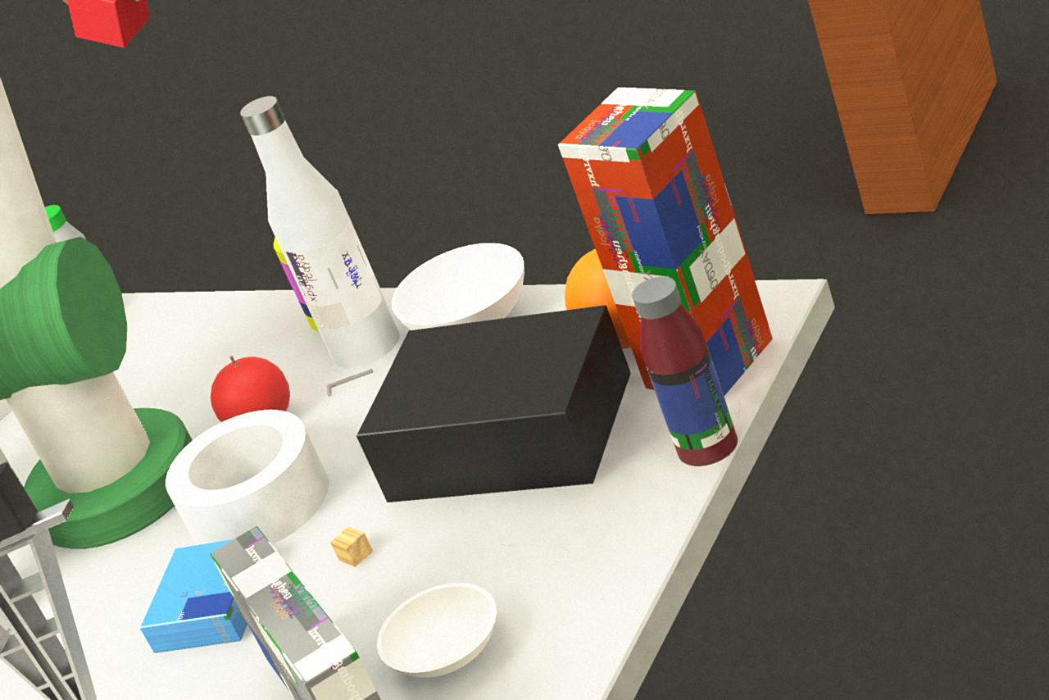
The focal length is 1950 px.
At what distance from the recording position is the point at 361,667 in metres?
1.141

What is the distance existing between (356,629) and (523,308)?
0.369 m

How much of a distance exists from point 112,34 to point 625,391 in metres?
0.606

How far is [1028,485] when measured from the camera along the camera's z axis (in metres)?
2.243

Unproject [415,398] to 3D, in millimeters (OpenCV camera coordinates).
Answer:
(-78, 35, 1403)

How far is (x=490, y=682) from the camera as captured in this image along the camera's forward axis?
4.021 feet

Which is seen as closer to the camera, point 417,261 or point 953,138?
point 953,138

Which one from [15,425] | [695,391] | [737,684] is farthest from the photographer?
[737,684]

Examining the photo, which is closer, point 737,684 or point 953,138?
point 737,684

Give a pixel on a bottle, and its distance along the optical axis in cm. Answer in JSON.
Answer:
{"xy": [320, 245], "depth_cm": 153.3}

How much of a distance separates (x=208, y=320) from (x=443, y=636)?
569mm

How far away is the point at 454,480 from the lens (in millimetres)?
1391

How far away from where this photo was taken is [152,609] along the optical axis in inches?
53.66

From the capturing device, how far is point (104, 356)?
1451 mm

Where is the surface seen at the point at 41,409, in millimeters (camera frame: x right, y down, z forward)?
(-362, 44, 1459)

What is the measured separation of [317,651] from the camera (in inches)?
45.14

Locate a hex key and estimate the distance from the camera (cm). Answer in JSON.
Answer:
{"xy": [347, 380], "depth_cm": 157.9}

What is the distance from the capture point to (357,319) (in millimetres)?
1571

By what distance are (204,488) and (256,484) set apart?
0.083m
